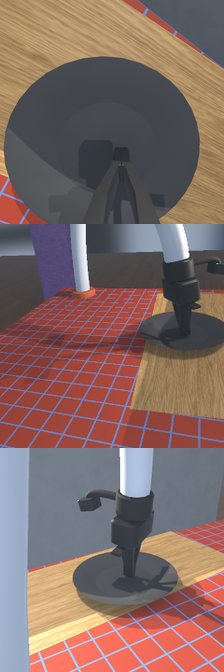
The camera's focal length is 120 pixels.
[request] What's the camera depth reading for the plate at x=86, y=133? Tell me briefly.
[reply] Roughly 15 centimeters from the viewpoint.
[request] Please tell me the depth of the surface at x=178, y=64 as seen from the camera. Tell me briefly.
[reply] That's 14 centimeters.
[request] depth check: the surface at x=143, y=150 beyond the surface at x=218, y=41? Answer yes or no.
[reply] no
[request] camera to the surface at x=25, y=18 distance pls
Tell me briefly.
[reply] Roughly 13 centimeters.
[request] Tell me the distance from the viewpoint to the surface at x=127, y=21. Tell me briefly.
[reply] 13 centimeters or so.
